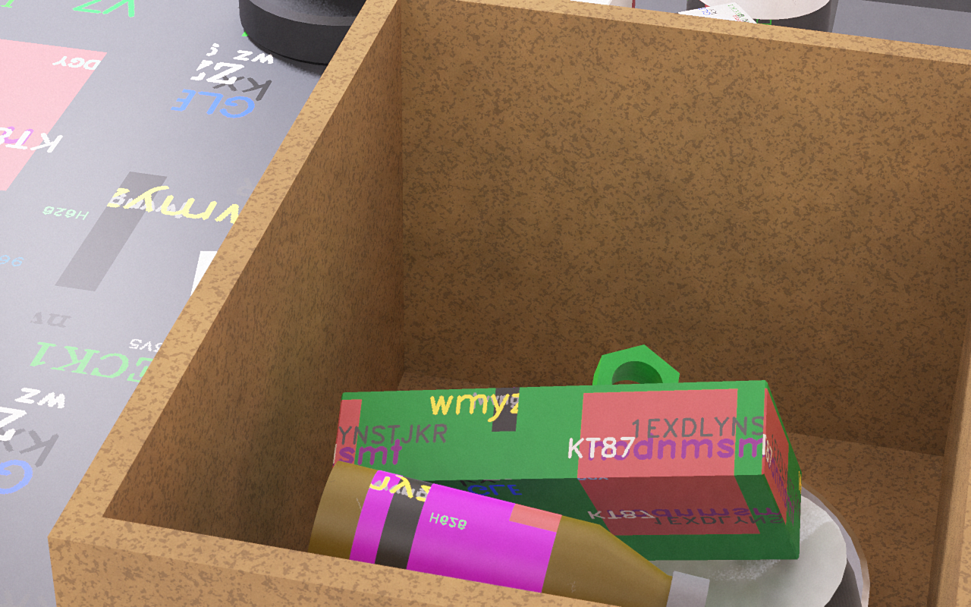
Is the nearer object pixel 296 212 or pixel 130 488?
pixel 130 488

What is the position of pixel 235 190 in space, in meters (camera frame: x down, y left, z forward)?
(-0.065, 0.144, 1.302)

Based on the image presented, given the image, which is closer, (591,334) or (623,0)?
(591,334)

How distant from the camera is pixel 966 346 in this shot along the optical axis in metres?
1.015

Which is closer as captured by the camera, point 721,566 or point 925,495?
point 721,566

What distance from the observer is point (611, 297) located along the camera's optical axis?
43.40 inches

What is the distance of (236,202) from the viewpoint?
1.292 m

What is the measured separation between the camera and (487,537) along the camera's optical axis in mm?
792

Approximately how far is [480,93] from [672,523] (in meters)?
0.264

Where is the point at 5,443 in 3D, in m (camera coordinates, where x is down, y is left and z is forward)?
(0.069, 0.236, 1.114)

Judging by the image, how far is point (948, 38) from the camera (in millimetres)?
1461

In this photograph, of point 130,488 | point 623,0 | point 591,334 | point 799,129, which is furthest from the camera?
point 623,0

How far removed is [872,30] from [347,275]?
577 millimetres

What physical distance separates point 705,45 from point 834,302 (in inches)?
5.77

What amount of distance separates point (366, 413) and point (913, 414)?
0.336 meters

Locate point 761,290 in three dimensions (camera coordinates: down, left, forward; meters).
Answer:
(-0.006, -0.131, 1.080)

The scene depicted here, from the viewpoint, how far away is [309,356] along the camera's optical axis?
3.177 ft

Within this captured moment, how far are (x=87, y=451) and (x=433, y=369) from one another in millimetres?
178

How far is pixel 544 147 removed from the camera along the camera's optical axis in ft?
3.486

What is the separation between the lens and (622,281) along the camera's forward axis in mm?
1096

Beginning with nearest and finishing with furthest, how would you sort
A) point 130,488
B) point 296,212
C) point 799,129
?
point 130,488 < point 296,212 < point 799,129

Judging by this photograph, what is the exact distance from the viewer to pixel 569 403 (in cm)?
85.9

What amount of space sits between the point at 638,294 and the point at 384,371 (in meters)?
0.130
